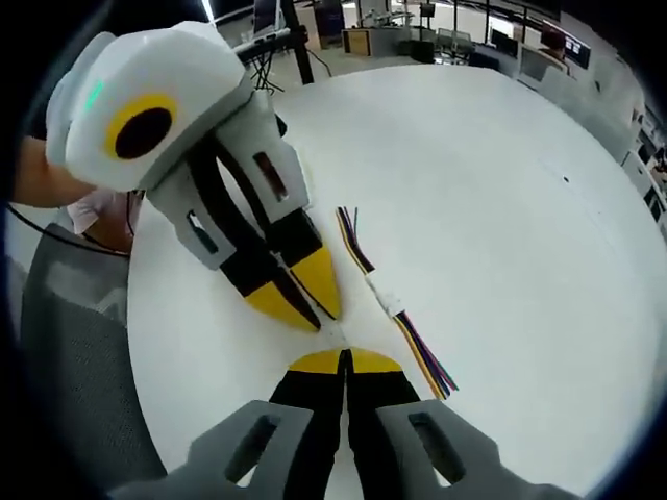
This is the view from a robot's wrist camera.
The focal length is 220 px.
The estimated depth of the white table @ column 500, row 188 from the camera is 178 mm.
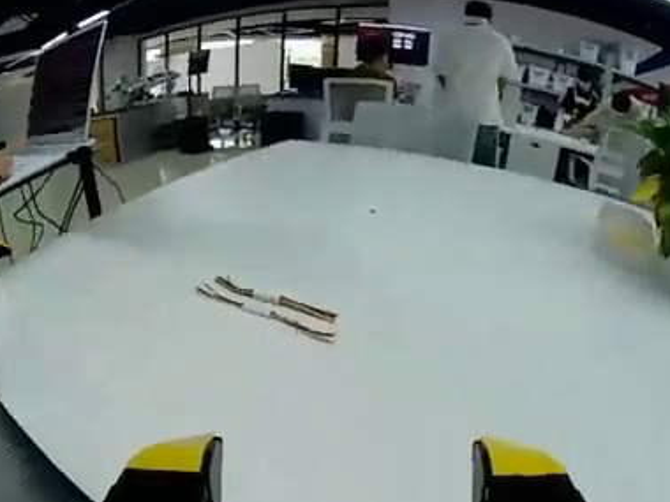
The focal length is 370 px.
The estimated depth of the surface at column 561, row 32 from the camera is 4194 mm.
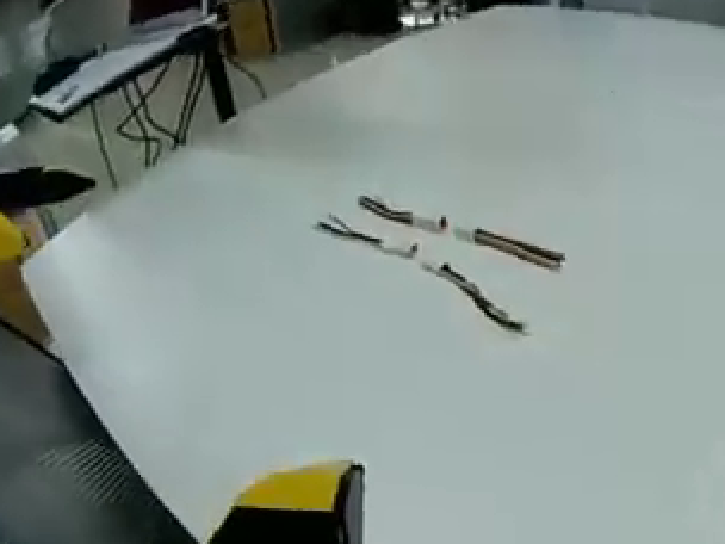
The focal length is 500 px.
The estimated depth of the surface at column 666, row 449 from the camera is 186 mm.
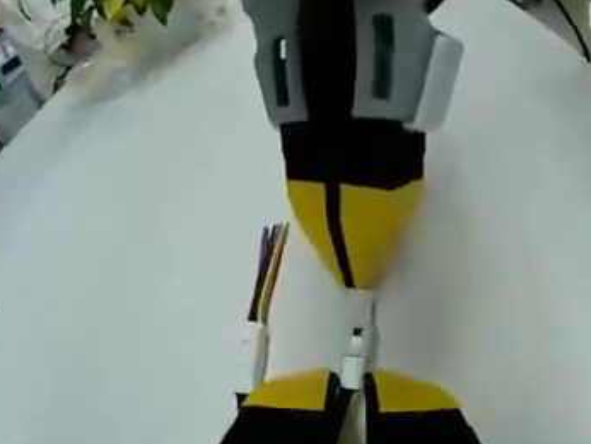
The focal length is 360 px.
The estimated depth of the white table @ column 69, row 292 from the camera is 232 mm.
